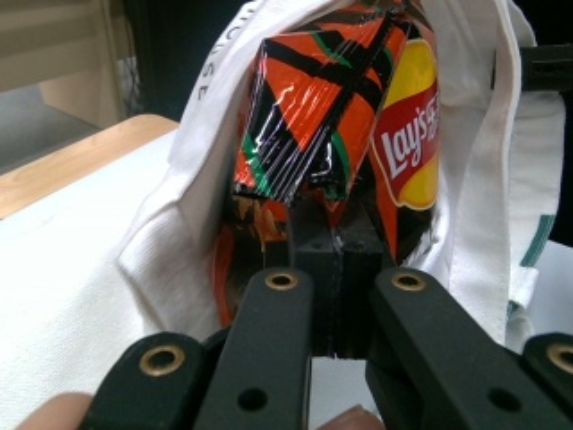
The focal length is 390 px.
How far apart are point 135,275 and point 364,273 in real space, point to point? Answer: 6.7 cm
closer one? point 566,262 / point 364,273 Answer: point 364,273
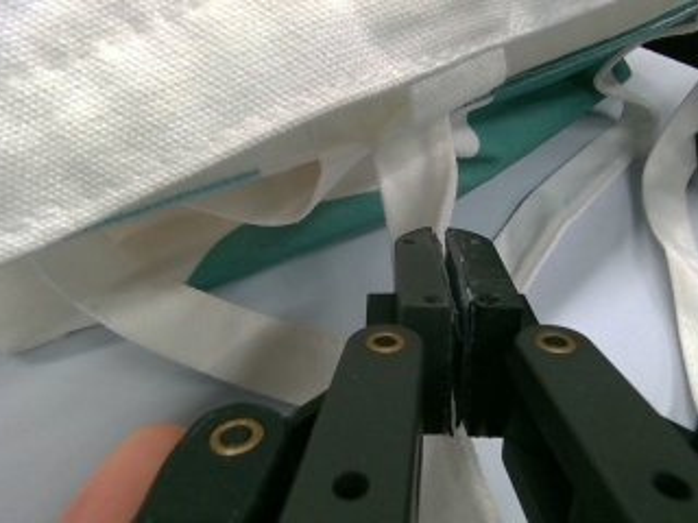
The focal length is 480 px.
How far apart are point 321,325 and point 677,177 in real space, point to point? Answer: 18.5 cm
closer one? point 587,171 / point 509,412 Answer: point 509,412
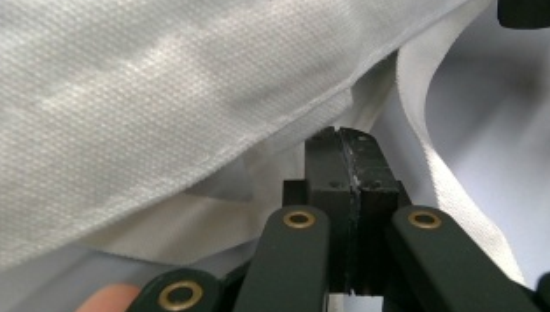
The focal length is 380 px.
How far apart are point 382,256 and point 44,160 in real space, point to point? Answer: 7.7 cm
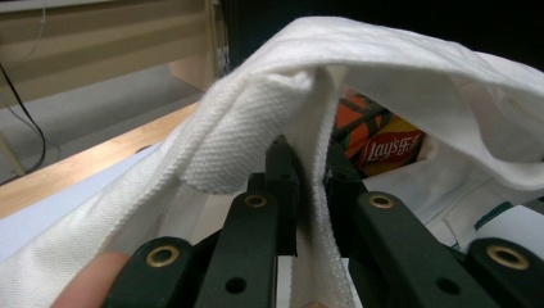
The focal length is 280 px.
How far apart are point 94,116 and point 182,21 in real space, point to point? Answer: 85.2 cm
